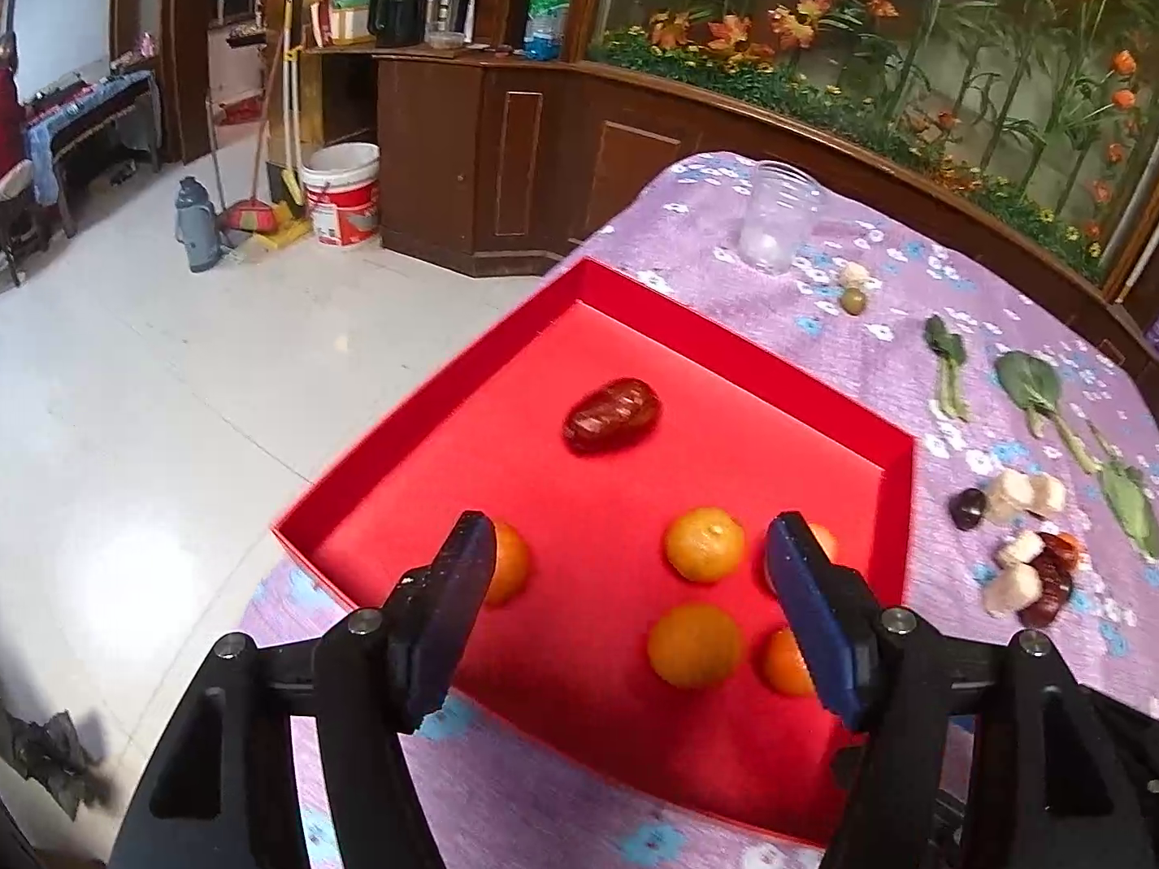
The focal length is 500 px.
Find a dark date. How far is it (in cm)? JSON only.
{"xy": [618, 414], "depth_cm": 23.0}
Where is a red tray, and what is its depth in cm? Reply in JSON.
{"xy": [753, 440], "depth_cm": 27.7}
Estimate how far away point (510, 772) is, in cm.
13.7
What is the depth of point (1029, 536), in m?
0.236
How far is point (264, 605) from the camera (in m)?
0.157
